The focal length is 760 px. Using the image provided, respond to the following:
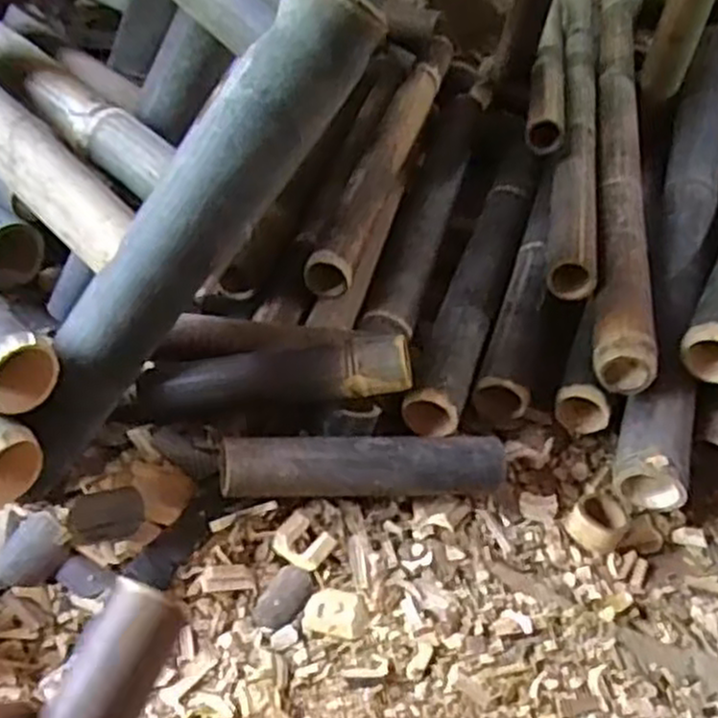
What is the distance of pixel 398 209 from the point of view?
1.007 meters

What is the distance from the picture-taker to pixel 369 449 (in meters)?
0.711

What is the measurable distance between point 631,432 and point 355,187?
429mm

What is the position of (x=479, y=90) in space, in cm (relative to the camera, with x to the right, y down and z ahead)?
(19.9, -44.3, 126.1)

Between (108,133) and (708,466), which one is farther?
(708,466)

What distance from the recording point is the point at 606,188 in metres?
0.982

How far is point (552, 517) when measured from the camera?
2.492ft

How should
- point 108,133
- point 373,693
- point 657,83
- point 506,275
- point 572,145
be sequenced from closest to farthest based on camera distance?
point 373,693 → point 108,133 → point 506,275 → point 572,145 → point 657,83

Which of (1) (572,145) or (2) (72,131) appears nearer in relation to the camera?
(2) (72,131)

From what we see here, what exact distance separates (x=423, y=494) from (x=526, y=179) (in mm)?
557

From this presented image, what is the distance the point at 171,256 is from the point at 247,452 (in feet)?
0.624

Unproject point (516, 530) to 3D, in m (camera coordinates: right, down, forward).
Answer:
(0.155, 0.169, 0.751)

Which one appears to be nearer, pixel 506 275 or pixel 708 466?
pixel 708 466

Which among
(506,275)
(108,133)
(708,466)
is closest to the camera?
(108,133)

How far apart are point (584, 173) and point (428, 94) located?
11.19 inches

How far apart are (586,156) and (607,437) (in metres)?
0.393

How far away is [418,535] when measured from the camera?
719 millimetres

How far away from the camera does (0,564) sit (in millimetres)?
633

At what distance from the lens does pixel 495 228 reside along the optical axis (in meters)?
1.005

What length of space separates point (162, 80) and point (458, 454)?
456 mm

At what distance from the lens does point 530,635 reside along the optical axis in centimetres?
66.9

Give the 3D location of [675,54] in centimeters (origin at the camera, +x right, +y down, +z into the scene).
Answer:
(47.8, -46.0, 115.4)

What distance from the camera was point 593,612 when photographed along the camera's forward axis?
688 mm
